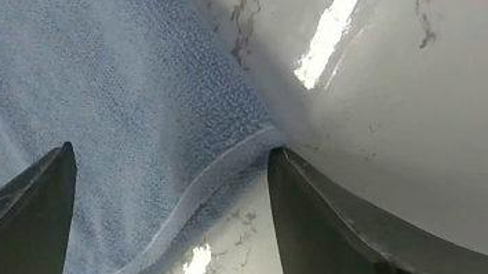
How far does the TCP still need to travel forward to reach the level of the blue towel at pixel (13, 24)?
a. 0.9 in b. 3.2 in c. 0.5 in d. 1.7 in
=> b
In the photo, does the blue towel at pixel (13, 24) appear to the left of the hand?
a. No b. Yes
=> b
